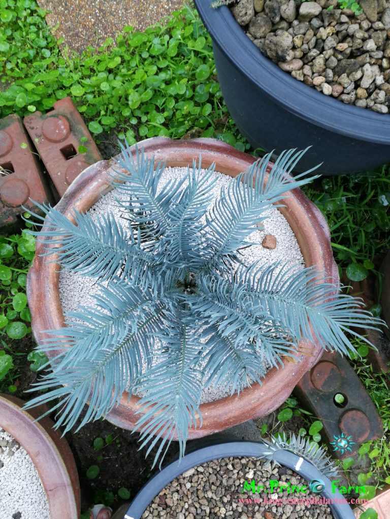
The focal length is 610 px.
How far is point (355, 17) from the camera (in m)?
0.93
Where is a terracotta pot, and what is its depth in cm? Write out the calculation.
Pixel: (231, 167)
Endpoints: (77, 179), (301, 376)
Apparent span = √((301 - 77)² + (376 - 179)²) = 298 px
Physical span ≈ 48.0 cm
Distance from the camera = focal length · physical span / apparent span = 610 · 48.0 / 298 = 98.3 cm
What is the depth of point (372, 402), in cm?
118.0
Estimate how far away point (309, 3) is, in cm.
92.3
